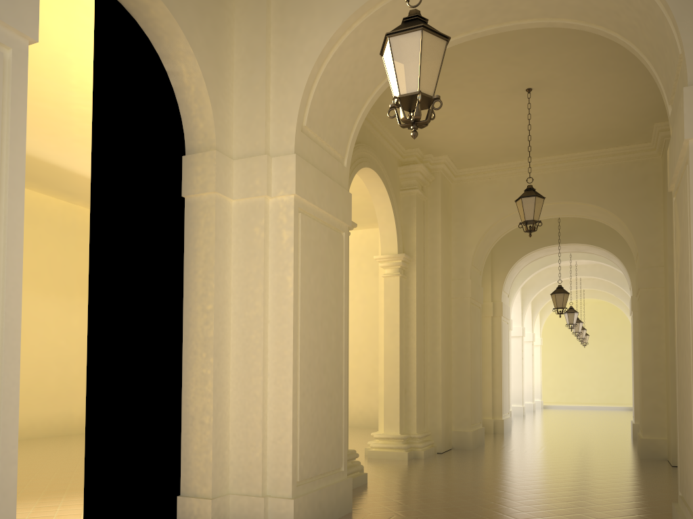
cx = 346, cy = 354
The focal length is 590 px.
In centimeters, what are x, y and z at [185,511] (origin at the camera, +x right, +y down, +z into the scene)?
(-164, 162, 606)

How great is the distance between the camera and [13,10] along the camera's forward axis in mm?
3248

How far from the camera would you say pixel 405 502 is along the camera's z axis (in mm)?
7906

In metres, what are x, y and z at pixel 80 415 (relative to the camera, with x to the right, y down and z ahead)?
(-7.79, 1.80, 17.37)

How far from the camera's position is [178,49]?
230 inches

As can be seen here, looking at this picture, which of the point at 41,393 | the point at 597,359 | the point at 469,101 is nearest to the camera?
the point at 469,101

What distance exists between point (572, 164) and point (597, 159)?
0.50m

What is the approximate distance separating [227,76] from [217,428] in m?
3.75

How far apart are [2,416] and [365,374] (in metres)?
16.8

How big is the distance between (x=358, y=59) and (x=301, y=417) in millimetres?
4024

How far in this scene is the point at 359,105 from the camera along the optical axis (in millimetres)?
7193

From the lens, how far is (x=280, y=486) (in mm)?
6132

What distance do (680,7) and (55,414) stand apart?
16.6 metres

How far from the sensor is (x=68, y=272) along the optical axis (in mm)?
17035

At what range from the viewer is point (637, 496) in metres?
8.37

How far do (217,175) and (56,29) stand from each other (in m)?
4.75

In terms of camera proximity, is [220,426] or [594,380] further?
[594,380]

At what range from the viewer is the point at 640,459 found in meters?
12.2

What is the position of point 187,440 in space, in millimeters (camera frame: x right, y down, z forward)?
(-1645, 903, 6142)

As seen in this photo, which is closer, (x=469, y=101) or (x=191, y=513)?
(x=191, y=513)

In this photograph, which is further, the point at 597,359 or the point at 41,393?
the point at 597,359

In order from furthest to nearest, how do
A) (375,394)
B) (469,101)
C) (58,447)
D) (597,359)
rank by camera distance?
(597,359)
(375,394)
(58,447)
(469,101)

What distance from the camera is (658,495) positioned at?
8.42 m
